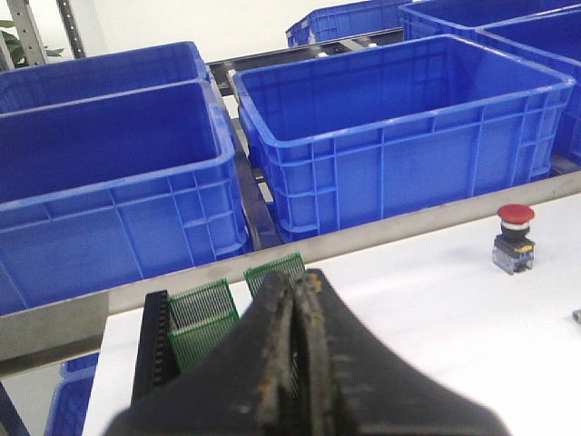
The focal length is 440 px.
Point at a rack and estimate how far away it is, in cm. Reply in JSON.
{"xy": [156, 345], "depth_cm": 37.0}
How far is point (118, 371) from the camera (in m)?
0.479
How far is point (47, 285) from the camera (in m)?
0.542
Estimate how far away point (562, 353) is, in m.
0.416
